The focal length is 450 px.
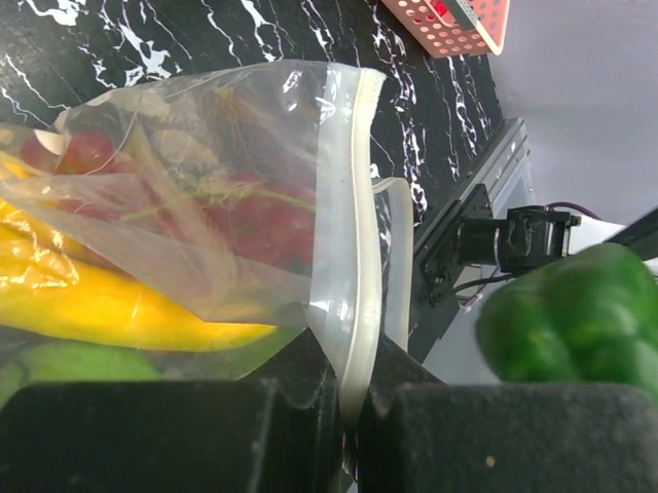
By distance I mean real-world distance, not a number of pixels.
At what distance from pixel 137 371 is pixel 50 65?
174 millimetres

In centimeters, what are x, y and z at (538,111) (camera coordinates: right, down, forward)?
(34.6, -22.4, 71.4)

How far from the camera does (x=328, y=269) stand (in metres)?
0.09

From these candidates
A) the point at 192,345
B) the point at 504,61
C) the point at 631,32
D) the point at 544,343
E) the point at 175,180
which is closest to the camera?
the point at 544,343

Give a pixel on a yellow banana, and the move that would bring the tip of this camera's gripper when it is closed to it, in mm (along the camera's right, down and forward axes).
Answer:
(79, 298), offset (-121, 5, 61)

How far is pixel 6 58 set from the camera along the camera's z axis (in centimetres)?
23.6

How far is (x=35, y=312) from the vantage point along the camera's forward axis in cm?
21.3

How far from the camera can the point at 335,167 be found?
10.2 centimetres

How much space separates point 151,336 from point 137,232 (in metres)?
0.05

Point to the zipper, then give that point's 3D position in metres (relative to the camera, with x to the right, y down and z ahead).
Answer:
(363,235), at (0.007, -0.002, 0.094)

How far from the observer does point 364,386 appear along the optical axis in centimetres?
8.3

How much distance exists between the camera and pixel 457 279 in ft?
1.97

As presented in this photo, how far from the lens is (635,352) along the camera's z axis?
4.27 inches

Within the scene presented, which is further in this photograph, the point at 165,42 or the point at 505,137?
the point at 505,137

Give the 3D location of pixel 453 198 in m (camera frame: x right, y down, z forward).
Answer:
(0.169, -0.065, 0.592)

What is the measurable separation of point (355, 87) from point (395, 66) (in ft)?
1.33

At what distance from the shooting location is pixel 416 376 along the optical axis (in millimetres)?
80

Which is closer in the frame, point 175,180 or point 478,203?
point 175,180

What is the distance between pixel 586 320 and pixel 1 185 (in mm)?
246
